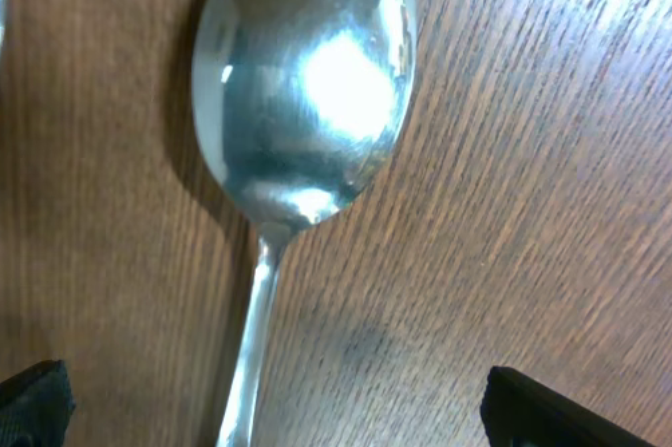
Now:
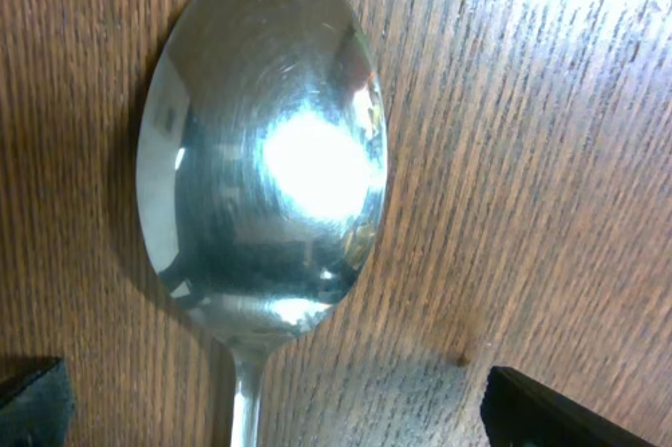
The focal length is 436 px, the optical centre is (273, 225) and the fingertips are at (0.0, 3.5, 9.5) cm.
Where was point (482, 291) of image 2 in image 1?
[482, 212]
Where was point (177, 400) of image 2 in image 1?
[199, 289]
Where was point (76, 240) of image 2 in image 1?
[128, 127]
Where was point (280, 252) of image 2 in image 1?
[305, 158]
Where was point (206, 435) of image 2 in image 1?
[222, 321]
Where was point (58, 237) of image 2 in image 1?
[112, 121]
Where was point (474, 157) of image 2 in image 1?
[491, 83]
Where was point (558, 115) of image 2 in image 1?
[572, 52]
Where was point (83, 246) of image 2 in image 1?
[133, 133]
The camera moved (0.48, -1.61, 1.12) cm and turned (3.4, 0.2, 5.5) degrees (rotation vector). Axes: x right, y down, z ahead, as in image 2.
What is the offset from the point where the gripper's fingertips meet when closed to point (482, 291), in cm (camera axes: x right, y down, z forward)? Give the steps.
Same point in image 1: (482, 212)
Lens distortion: small
Corrected for the turn = (482, 212) rotated by (-3.4, -0.2, -5.5) degrees = (479, 218)
Parallax in y = 218 - 291 = -73 px
Pixels from centre = 218 - 225 = -7 px
Depth = (focal length * move down - pixels from centre * move ahead) / parallax = (436 * (-1.61) - (-7) * 1.12) / (-73) = (-701.96 - (-7.84)) / (-73) = -694.12 / (-73) = 9.5 cm
Right of the camera = (x - centre x) * depth / focal length = (482 - 273) * 9.5 / 436 = 4.6 cm
Down from the camera = (y - centre y) * depth / focal length = (291 - 225) * 9.5 / 436 = 1.4 cm
From the fingertips = (right, down, depth) - fingertips = (4.6, 1.4, 9.5) - (0.0, 3.5, 9.5) = (4.6, -2.1, 0.0) cm
Would closing now pinch that exact spot? no
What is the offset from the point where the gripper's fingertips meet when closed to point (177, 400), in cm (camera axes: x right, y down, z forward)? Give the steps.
Same point in image 1: (199, 289)
Lens distortion: small
Corrected for the turn = (199, 289) rotated by (-3.4, -0.2, -5.5) degrees = (204, 323)
Parallax in y = 323 - 400 = -77 px
Pixels from centre = 323 - 225 = 98 px
Depth = (focal length * move down - pixels from centre * move ahead) / parallax = (436 * (-1.61) - 98 * 1.12) / (-77) = (-701.96 - 109.76) / (-77) = -811.72 / (-77) = 10.5 cm
Right of the camera = (x - centre x) * depth / focal length = (177 - 273) * 10.5 / 436 = -2.3 cm
Down from the camera = (y - centre y) * depth / focal length = (400 - 225) * 10.5 / 436 = 4.2 cm
From the fingertips = (right, down, depth) - fingertips = (-2.3, 4.2, 10.5) - (0.0, 3.5, 9.5) = (-2.3, 0.7, 1.0) cm
Would closing now pinch that exact spot? maybe
